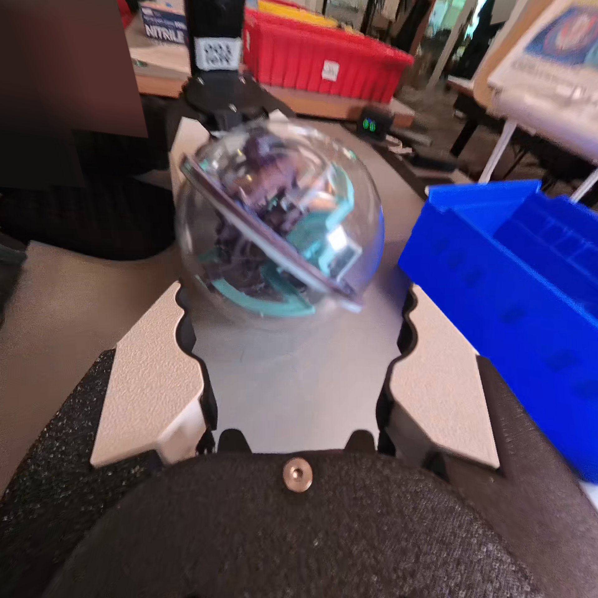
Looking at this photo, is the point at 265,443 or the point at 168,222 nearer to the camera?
the point at 265,443

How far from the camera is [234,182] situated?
135 millimetres

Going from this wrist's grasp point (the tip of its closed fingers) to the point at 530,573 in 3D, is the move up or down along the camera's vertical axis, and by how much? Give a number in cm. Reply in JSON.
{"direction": "down", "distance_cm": 5.9}

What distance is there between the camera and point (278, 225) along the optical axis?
130 mm

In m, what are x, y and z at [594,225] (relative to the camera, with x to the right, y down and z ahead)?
(0.352, -0.088, 0.299)

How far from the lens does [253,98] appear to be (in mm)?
243

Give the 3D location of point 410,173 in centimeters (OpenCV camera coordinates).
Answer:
(23.9, -27.2, 54.1)

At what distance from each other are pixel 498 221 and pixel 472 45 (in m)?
6.271

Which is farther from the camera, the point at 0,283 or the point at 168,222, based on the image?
the point at 168,222

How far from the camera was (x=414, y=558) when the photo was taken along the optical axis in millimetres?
40

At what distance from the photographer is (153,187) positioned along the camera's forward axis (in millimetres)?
317

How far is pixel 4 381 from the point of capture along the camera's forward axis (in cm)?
17.7

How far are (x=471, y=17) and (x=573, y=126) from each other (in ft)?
20.793

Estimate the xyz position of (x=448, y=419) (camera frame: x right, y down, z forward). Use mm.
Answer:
(38, 30, 63)

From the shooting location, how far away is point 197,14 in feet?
0.628

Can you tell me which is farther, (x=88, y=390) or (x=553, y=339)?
(x=553, y=339)

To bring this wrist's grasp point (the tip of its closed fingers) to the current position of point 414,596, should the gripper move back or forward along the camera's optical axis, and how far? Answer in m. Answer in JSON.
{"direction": "back", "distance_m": 0.116}

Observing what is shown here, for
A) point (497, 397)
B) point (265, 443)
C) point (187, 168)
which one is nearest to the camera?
point (497, 397)

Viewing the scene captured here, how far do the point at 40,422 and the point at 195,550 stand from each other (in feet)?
0.666

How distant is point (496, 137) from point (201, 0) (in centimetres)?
507.2

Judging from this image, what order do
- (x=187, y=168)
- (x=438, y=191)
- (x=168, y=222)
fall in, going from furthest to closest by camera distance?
(x=168, y=222)
(x=438, y=191)
(x=187, y=168)

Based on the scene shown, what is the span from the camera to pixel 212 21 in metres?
0.199

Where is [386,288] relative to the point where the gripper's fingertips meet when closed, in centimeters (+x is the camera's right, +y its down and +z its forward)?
(10.7, 0.2, 15.3)

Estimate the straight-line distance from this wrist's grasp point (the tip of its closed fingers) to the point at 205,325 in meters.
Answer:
0.123

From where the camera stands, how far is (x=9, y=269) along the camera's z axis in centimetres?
21.5

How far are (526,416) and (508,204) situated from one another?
395 millimetres

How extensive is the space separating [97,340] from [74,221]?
13.8cm
